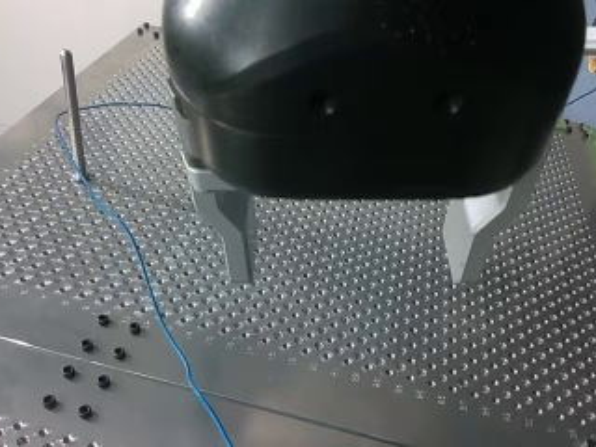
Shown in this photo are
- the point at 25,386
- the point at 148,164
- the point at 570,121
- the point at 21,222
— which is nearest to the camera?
the point at 25,386

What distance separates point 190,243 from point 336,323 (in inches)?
7.28

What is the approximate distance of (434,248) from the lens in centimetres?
67.4

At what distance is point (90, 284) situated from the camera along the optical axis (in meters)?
0.559

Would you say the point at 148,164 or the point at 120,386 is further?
the point at 148,164

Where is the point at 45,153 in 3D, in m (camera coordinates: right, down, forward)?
(-0.312, -0.086, 0.714)

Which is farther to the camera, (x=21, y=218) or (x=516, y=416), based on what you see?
(x=21, y=218)

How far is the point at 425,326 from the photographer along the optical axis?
57.3cm

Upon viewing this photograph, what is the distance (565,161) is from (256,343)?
24.43 inches

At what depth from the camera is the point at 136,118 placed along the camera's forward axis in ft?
2.646

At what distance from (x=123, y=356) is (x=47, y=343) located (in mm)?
67

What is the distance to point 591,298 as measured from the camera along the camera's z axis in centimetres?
64.2

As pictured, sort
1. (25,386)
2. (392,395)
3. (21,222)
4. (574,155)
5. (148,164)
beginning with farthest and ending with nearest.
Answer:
(574,155) → (148,164) → (21,222) → (392,395) → (25,386)

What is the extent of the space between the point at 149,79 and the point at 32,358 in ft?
1.772

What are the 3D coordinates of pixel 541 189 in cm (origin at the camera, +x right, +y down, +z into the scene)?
(35.2, -5.0, 81.4)

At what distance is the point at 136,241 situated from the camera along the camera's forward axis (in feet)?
2.008

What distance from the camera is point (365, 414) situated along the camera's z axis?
1.589ft

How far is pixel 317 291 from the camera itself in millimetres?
592

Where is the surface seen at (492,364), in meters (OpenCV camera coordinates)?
(0.191, 0.138, 0.548)

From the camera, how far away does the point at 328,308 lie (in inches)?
22.64

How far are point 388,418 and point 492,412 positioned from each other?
99mm

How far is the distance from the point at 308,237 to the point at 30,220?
0.302m
